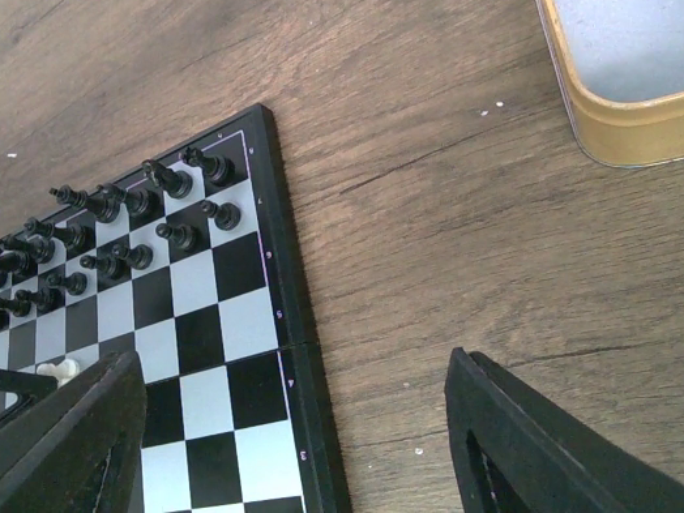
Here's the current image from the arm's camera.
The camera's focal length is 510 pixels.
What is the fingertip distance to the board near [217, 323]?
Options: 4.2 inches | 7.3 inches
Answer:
7.3 inches
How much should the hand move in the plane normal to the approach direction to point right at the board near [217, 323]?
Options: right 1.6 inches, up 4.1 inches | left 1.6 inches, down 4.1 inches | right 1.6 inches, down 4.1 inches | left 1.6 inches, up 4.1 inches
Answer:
left 1.6 inches, down 4.1 inches
